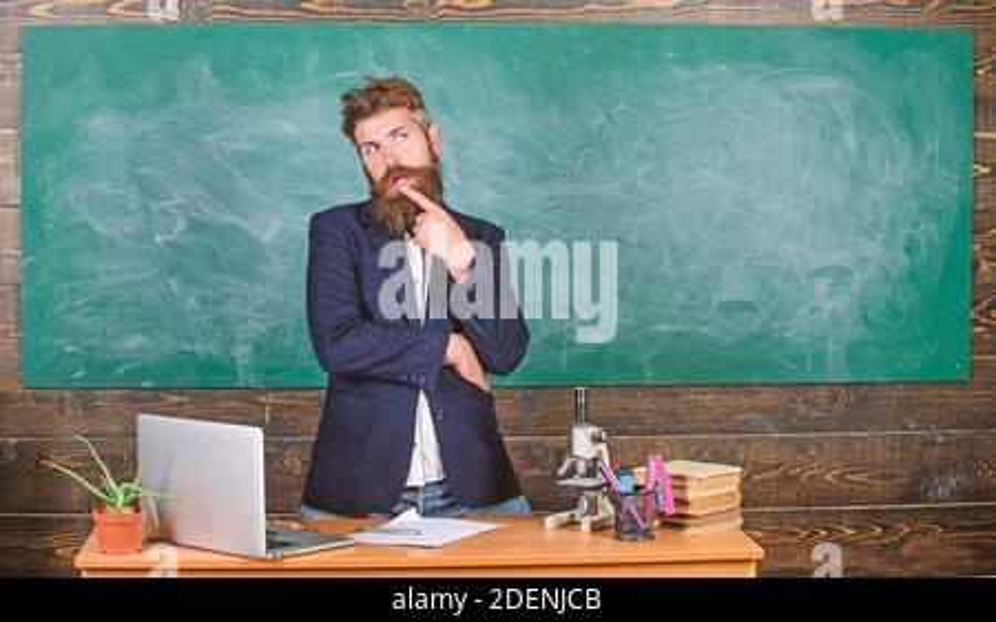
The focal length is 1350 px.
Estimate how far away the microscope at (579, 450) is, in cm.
310.0
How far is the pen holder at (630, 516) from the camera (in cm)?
293.6
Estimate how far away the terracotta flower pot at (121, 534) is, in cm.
279.5
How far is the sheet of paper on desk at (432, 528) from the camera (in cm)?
299.8
